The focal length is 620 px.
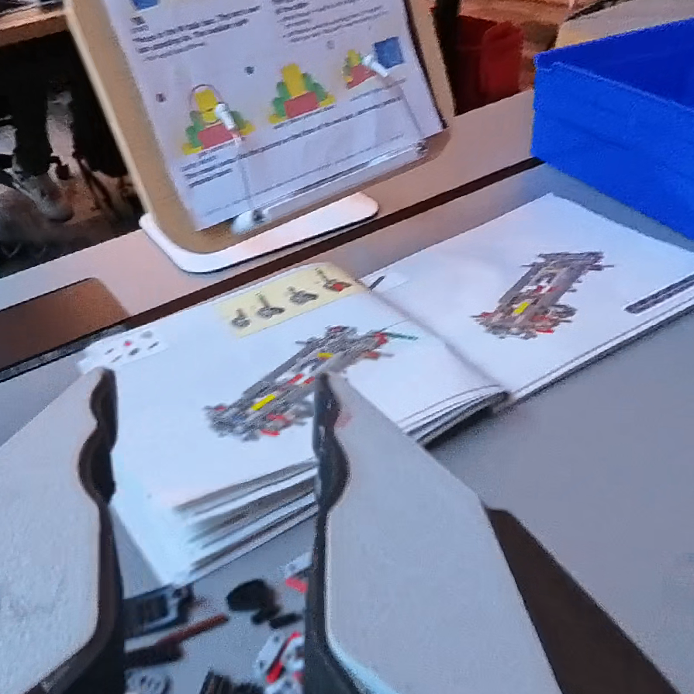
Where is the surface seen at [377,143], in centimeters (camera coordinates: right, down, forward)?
(1.6, -18.0, 61.9)

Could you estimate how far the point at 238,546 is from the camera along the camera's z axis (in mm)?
356

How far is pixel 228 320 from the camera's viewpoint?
494 mm

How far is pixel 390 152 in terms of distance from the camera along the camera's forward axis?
24.68 inches

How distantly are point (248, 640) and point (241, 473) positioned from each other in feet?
0.33

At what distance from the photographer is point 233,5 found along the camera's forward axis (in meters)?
0.54

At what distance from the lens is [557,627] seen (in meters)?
0.08

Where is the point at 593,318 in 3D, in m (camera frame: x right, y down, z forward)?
(0.178, -0.016, 0.538)

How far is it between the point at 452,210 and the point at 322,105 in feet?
0.61

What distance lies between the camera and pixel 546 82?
74.6 centimetres

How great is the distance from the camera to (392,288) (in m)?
0.57

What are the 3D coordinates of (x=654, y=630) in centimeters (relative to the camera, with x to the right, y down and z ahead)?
(14.7, 14.3, 33.1)

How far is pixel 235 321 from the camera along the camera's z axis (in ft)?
1.62

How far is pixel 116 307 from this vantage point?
562mm
